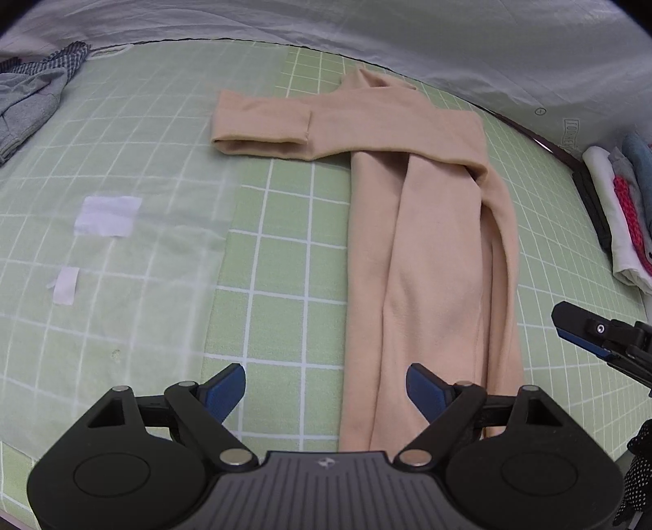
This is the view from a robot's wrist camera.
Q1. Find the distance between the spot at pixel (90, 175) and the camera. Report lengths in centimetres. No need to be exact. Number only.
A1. 20

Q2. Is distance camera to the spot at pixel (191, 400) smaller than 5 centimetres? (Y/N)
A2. N

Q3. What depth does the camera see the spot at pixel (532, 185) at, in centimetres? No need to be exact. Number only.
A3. 40

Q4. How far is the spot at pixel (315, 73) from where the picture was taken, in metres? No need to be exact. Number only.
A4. 0.34

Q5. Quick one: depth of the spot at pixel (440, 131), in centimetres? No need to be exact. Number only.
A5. 28

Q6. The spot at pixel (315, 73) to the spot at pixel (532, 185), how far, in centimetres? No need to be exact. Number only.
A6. 39

